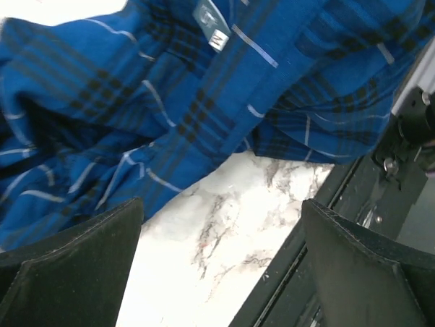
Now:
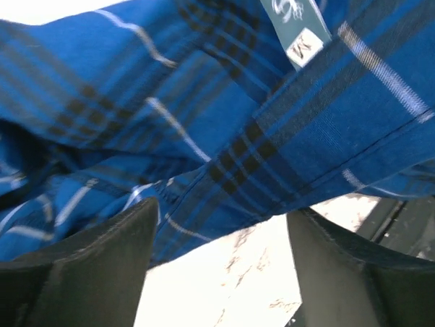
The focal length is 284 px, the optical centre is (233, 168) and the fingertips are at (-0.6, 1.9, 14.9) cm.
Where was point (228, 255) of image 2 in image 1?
[206, 220]
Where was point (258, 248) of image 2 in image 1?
[231, 212]
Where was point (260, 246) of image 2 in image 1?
[233, 210]
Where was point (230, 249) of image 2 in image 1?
[207, 215]
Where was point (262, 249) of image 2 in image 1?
[235, 213]
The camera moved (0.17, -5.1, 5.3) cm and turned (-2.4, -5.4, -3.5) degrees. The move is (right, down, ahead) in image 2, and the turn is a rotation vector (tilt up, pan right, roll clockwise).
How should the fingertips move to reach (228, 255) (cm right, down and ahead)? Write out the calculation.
Match in image 1: (206, 220)
Lens distortion: small
With the camera's turn undone = (206, 220) rotated by (2.4, 5.4, 3.5) degrees = (230, 207)
Disparity in y = 207 - 255 = -48 px
Pixels from centre = 207 - 168 = 39 px
Depth = (focal length × move down - pixels from centre × move ahead) / disparity = (284 × (-5.1) - 39 × 5.3) / (-48) = (-1448.4 - 206.7) / (-48) = -1655.1 / (-48) = 34.5 cm
Right of the camera = (x - centre x) × depth / focal length = (228 - 233) × 34.5 / 284 = -0.6 cm
Down from the camera = (y - centre y) × depth / focal length = (255 - 168) × 34.5 / 284 = 10.6 cm
From the fingertips = (right, down, depth) - fingertips = (-0.6, 10.6, 34.5) - (-0.6, 1.9, 14.9) = (0.0, 8.7, 19.6) cm
Between the fingers? no
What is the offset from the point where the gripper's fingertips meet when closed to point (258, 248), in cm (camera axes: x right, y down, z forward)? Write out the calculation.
Match in image 1: (231, 212)
Lens distortion: small
With the camera's turn undone = (231, 212) rotated by (2.4, 5.4, 3.5) degrees = (255, 201)
Disparity in y = 201 - 248 = -47 px
Pixels from centre = 201 - 168 = 33 px
Depth = (focal length × move down - pixels from centre × move ahead) / disparity = (284 × (-5.1) - 33 × 5.3) / (-47) = (-1448.4 - 174.9) / (-47) = -1623.3 / (-47) = 34.5 cm
Right of the camera = (x - centre x) × depth / focal length = (258 - 233) × 34.5 / 284 = 3.0 cm
Down from the camera = (y - centre y) × depth / focal length = (248 - 168) × 34.5 / 284 = 9.7 cm
From the fingertips = (right, down, depth) - fingertips = (3.0, 9.7, 34.5) - (-0.6, 1.9, 14.9) = (3.6, 7.8, 19.6) cm
Between the fingers? no
